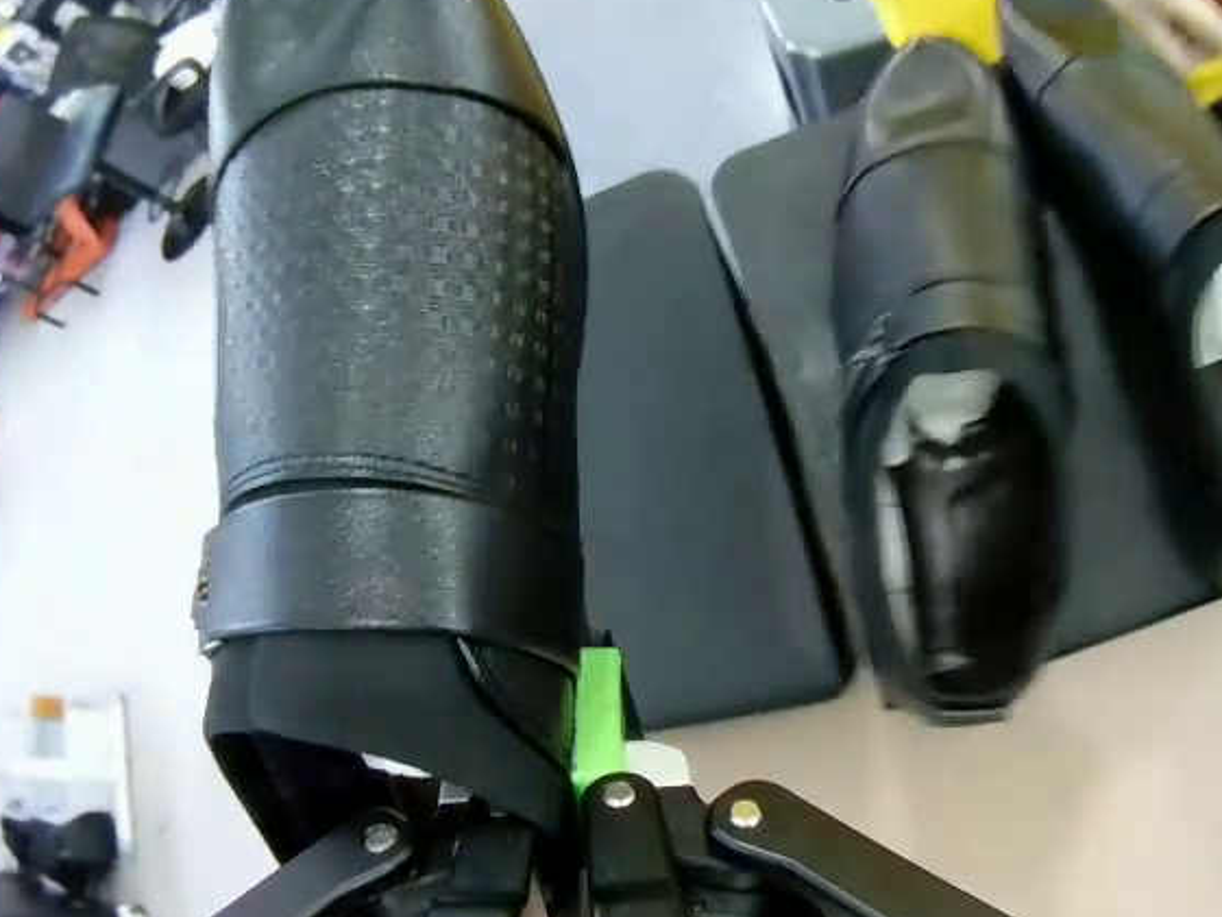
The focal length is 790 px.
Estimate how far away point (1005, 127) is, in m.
0.255
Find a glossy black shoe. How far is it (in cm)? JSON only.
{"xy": [955, 423], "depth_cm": 27.0}
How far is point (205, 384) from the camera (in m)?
2.276
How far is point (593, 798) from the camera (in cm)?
10.5
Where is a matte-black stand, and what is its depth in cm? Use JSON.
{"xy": [702, 582], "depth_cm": 34.4}
